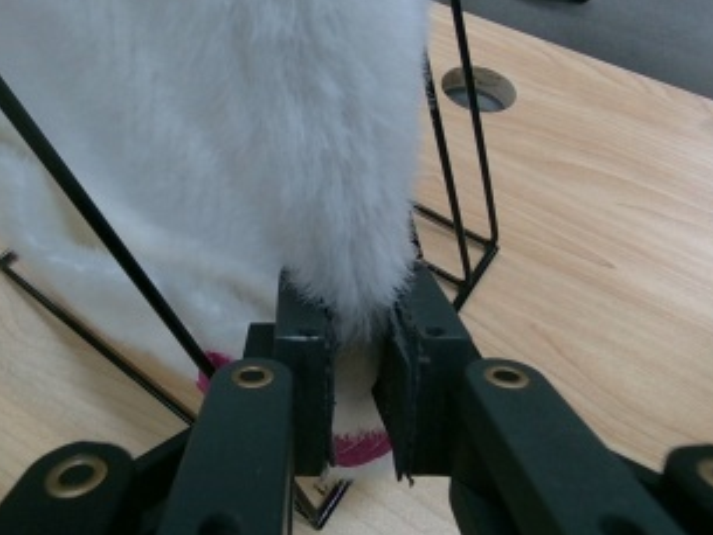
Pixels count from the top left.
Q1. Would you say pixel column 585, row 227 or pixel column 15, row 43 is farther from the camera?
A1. pixel column 585, row 227

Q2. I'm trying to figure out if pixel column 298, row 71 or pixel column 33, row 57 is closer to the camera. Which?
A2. pixel column 298, row 71

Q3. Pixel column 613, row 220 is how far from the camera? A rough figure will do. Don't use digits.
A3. eleven inches

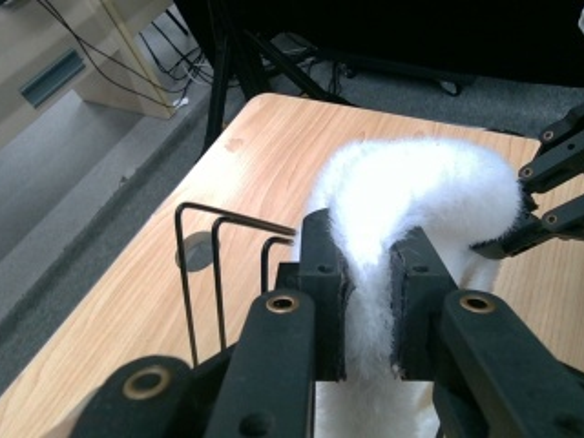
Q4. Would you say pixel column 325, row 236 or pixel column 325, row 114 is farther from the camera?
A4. pixel column 325, row 114

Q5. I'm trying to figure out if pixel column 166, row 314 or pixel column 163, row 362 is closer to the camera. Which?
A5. pixel column 163, row 362

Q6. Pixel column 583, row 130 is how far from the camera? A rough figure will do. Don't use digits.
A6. eight inches

